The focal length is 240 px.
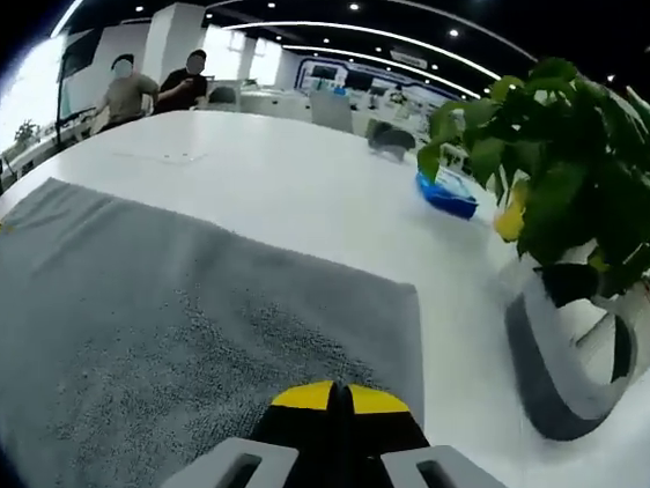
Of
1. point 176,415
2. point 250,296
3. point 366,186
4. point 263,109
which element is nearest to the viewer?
point 176,415

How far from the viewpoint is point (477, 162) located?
199mm

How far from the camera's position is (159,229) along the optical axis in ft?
0.583

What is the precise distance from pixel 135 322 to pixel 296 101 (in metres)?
2.571

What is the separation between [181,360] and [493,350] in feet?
0.727

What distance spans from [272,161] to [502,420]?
0.447 metres

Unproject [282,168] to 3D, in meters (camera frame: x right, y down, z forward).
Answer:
(-0.067, -0.121, 0.372)

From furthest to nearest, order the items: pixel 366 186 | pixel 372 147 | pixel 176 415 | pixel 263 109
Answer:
1. pixel 263 109
2. pixel 372 147
3. pixel 366 186
4. pixel 176 415

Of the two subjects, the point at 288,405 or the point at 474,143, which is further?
the point at 474,143

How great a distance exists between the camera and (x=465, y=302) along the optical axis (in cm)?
19.7

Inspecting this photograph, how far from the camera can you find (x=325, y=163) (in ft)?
1.445

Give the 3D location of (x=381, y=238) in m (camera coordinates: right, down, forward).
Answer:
(0.059, -0.006, 0.253)

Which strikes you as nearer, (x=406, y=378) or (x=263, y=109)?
(x=406, y=378)

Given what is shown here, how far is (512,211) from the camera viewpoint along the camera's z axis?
0.591 feet

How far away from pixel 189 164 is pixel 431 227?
1.236 ft

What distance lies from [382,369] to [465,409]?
2.63 inches

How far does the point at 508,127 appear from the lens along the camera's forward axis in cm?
18.5

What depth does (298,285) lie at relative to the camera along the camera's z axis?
0.527 ft

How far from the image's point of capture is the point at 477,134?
224 millimetres

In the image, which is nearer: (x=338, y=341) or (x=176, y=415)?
(x=176, y=415)

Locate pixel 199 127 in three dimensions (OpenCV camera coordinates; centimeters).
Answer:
(-36.3, -34.4, 58.6)

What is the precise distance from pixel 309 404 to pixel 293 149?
18.98 inches

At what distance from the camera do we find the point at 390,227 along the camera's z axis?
28.1 centimetres
